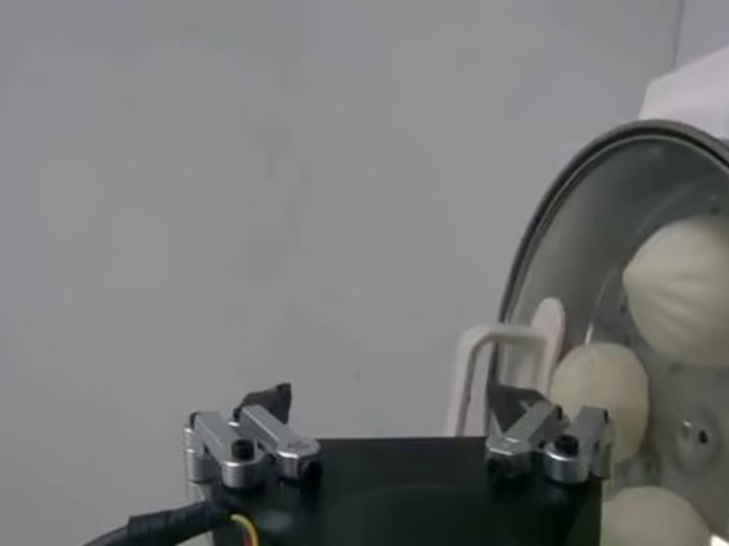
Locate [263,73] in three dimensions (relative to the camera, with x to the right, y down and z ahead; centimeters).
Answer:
(-11.7, -23.1, 56.5)

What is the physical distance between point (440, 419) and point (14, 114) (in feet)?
2.046

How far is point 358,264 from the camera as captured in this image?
0.582 metres

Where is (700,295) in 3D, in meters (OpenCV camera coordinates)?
(0.161, 0.011, 0.232)

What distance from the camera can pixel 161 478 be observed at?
0.600 meters

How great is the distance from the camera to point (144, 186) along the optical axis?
57.5 cm

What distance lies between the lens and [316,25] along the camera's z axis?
0.560 m

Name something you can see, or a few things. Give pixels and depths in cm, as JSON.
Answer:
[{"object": "biggest baozi", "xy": [705, 291], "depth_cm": 23.0}]

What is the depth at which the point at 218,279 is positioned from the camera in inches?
22.96

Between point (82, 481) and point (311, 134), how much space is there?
513 millimetres

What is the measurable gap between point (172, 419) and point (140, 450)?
2.29 inches

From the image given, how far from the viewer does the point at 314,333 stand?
1.927 feet

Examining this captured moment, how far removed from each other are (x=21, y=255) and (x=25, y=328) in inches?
3.48

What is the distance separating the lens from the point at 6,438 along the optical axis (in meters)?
0.597

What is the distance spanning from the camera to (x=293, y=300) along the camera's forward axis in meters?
0.584
